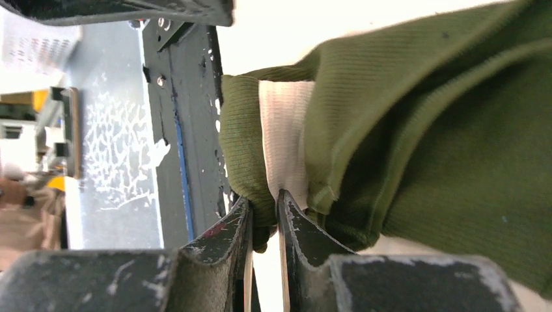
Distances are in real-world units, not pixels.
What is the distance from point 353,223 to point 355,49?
77mm

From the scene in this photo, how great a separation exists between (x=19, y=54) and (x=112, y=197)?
352 millimetres

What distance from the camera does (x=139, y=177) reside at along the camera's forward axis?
32.3cm

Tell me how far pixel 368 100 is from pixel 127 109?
32.6cm

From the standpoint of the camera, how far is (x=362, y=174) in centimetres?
12.4

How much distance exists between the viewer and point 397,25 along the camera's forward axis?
0.12 metres

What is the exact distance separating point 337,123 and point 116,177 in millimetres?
358

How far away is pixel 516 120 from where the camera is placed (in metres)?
0.09

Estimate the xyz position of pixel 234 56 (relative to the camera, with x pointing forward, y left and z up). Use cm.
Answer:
(20.9, 3.1, 7.6)

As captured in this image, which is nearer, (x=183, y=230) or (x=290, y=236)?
(x=290, y=236)

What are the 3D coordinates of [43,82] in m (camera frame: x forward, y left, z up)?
(0.620, 0.520, 0.169)

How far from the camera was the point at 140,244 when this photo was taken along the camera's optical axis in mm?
322

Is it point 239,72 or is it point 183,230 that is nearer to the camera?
point 239,72

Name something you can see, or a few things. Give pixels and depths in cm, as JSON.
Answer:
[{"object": "olive fabric", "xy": [423, 117], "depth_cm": 10.3}]

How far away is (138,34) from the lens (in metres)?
0.32

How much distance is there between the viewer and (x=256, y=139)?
13.0 cm

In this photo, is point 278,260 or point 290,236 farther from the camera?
point 278,260

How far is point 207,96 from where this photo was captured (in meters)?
0.23
